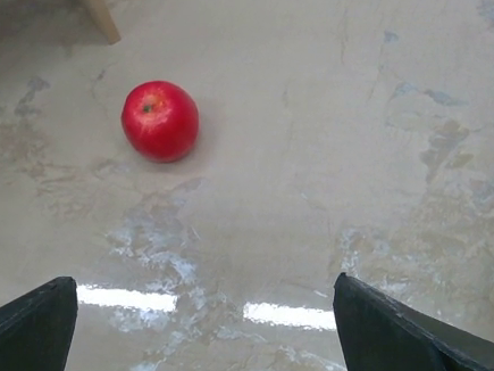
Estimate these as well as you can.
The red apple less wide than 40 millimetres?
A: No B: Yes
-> A: No
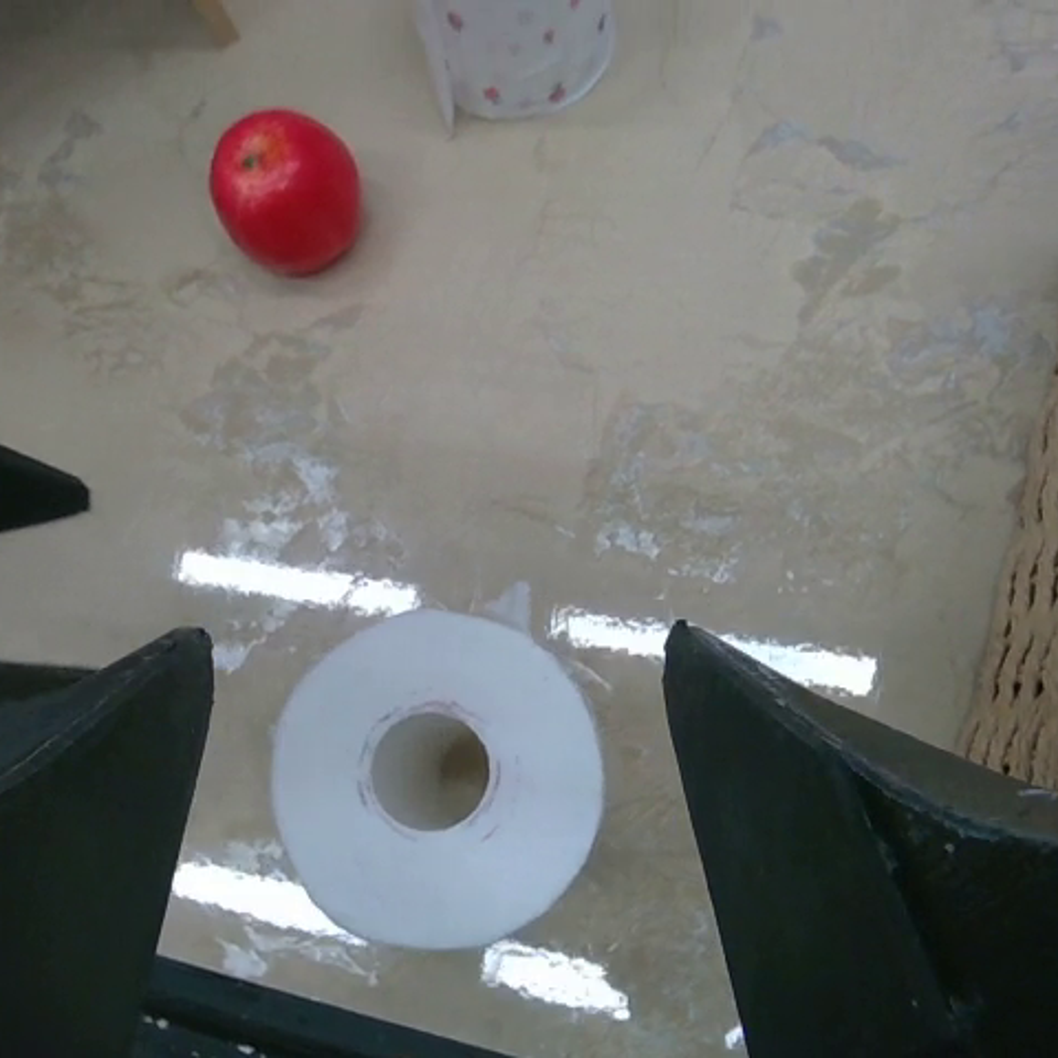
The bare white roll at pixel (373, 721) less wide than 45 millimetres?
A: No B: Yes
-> A: No
